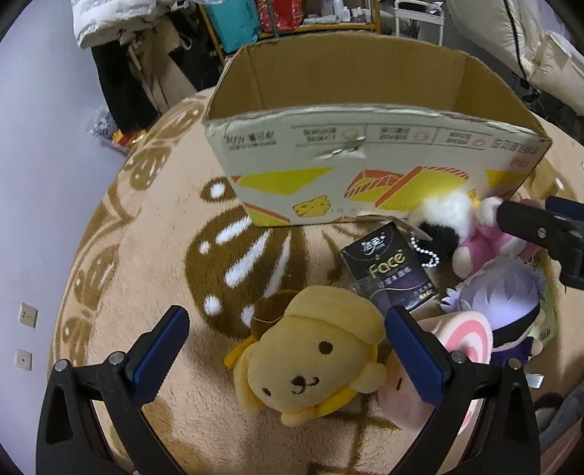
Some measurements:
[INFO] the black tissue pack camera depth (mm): 146
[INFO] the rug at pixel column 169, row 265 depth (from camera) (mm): 199
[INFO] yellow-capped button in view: No
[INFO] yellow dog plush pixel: column 309, row 368
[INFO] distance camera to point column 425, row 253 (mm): 144
